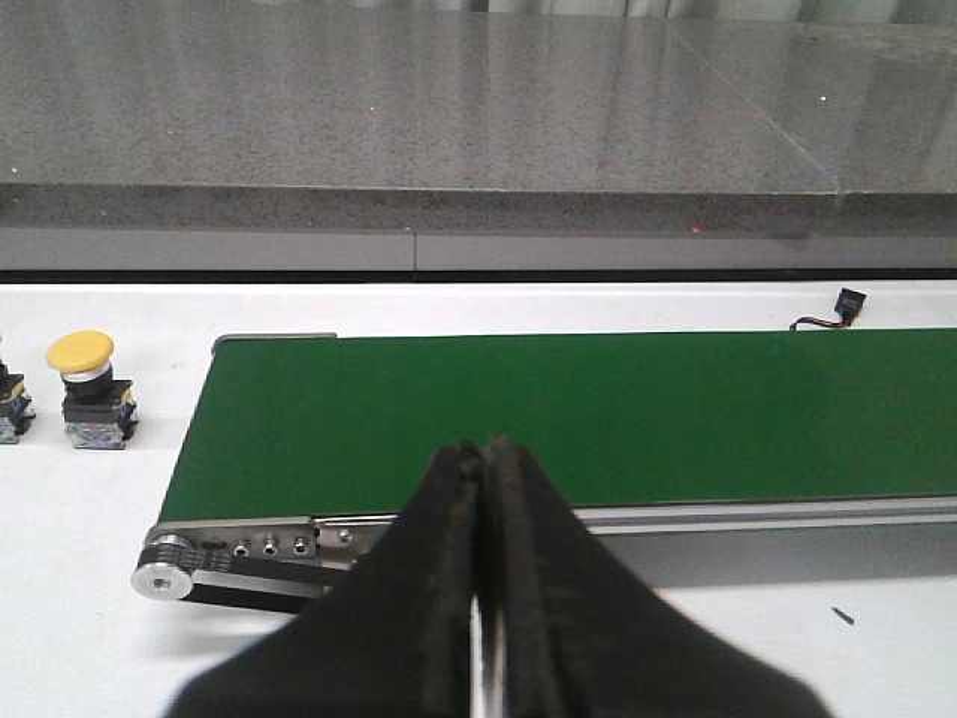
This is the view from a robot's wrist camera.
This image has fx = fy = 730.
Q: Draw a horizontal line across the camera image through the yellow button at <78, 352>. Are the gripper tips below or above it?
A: Below.
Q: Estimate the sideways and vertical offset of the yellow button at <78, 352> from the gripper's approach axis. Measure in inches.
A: Left: 9.6 inches; down: 4.1 inches.
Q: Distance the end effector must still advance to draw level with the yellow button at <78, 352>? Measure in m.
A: About 0.332 meters.
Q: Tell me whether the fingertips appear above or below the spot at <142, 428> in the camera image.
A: Below.
